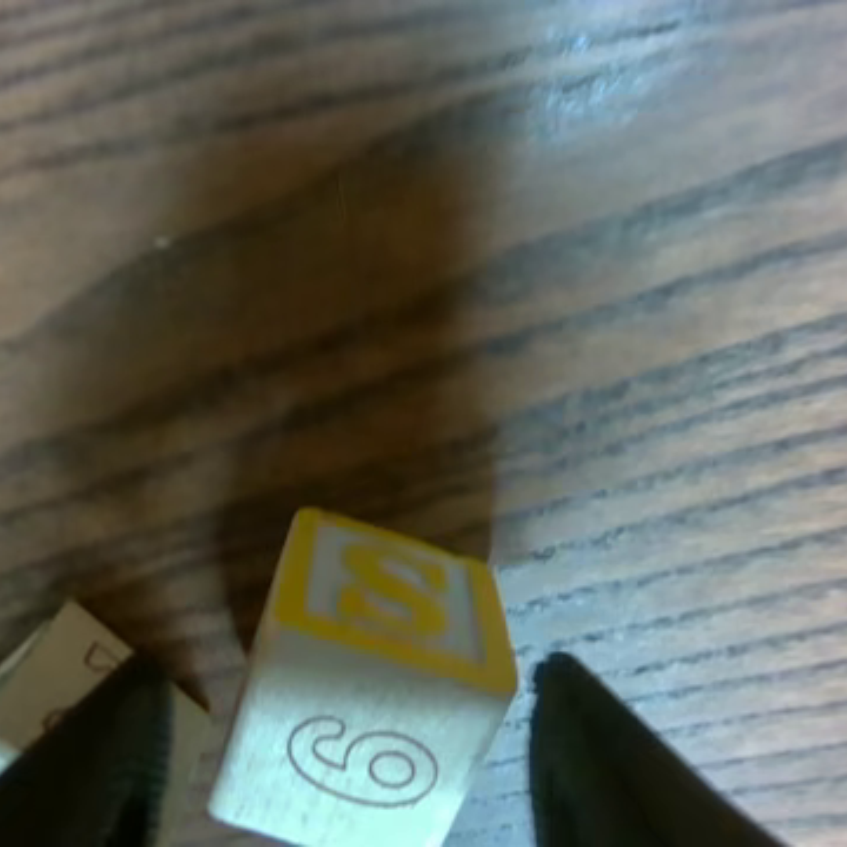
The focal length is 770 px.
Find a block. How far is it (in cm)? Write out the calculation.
Location: (379, 674)
Endpoints: (253, 660), (493, 735)
Apparent size = sqrt((493 - 253)^2 + (735 - 660)^2) = 251 px
Actual size: about 2.8 cm
Distance = focal length * actual size / apparent size = 770 * 2.8 / 251 = 8.6 cm
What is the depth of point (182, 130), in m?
0.096
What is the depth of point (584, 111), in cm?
9.1
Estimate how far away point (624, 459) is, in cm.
10.5
